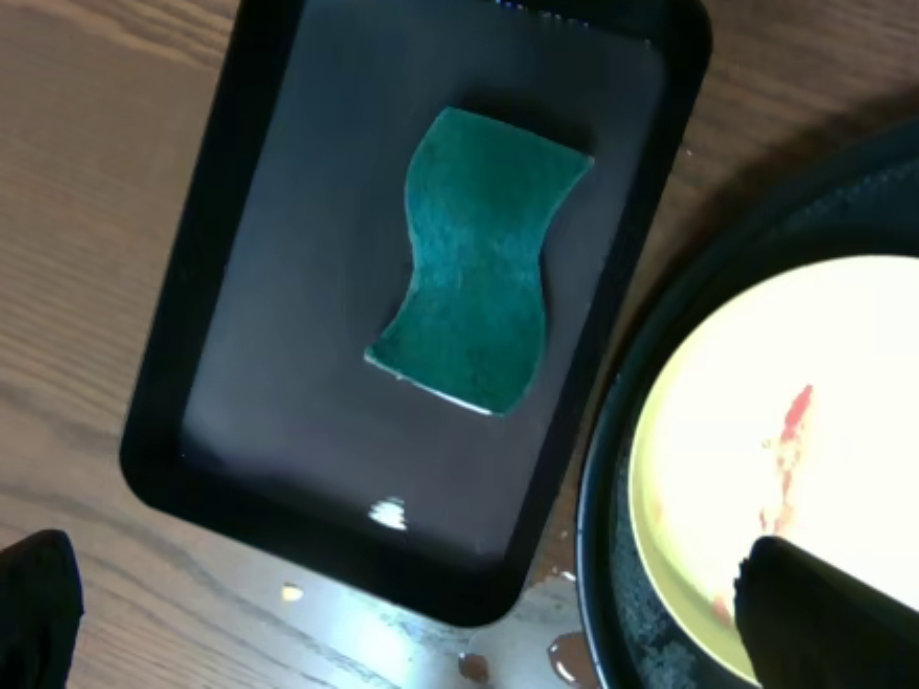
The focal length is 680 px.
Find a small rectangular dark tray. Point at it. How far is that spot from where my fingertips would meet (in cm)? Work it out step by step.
Where the fingertips would meet: at (401, 570), depth ~ 9.5 cm
Small rectangular dark tray: at (300, 453), depth ~ 33.1 cm
Ahead = object depth - fingertip depth = 33.1 - 9.5 = 23.6 cm
Right of the fingertips ~ -5.2 cm
Down from the fingertips ~ 2.6 cm
Straight-line distance = sqrt(ahead**2 + right**2 + down**2) = sqrt(23.6**2 + (-5.2)**2 + 2.6**2) = 24.3 cm
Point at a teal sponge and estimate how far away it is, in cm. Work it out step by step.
Location: (495, 174)
Edge pixels: (441, 395), (510, 127)
Size in pixels = sqrt((510 - 441)**2 + (395 - 127)**2) = 277 px
Actual size ~ 11.4 cm
Depth = focal length * actual size / size in pixels = 680 * 11.4 / 277 = 28.0 cm
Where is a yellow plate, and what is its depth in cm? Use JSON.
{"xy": [857, 421], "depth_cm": 28.5}
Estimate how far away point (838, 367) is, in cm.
28.4
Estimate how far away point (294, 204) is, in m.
0.325
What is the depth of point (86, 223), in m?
0.346
